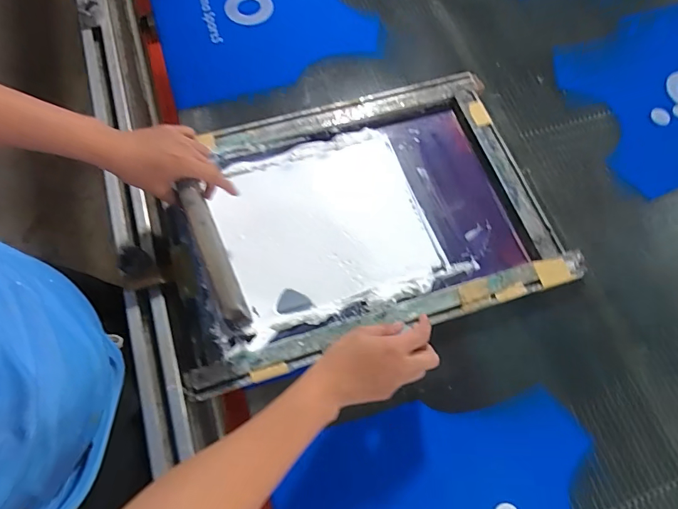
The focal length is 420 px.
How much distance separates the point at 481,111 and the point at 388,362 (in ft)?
1.612

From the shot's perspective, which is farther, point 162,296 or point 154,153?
point 162,296

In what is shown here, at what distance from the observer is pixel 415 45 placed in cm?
110.2

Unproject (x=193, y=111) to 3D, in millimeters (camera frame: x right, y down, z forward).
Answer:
(-260, -254, 743)

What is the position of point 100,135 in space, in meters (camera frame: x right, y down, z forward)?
(-0.272, -0.135, 0.475)

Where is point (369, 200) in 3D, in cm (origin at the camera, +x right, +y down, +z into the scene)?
(5.0, -8.9, 68.4)

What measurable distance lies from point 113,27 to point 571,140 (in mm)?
905

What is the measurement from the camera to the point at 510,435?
1.827 ft

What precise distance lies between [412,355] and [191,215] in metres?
0.319

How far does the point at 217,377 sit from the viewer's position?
550 millimetres

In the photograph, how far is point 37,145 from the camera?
0.455 meters

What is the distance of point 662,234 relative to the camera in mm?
673

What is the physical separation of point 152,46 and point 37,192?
716 millimetres

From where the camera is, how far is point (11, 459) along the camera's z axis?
0.303 m

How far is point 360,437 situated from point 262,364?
0.162 metres

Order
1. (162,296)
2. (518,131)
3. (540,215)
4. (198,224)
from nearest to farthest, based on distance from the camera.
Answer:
(198,224), (162,296), (540,215), (518,131)

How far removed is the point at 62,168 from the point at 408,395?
1512 millimetres

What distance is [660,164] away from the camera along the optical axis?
0.732 m

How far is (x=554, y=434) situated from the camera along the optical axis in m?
0.558

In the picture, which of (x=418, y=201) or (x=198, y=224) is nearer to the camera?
(x=198, y=224)

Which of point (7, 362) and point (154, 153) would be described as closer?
point (7, 362)

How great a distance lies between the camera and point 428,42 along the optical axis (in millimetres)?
1084

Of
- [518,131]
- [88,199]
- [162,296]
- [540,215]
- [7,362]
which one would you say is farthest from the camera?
[88,199]
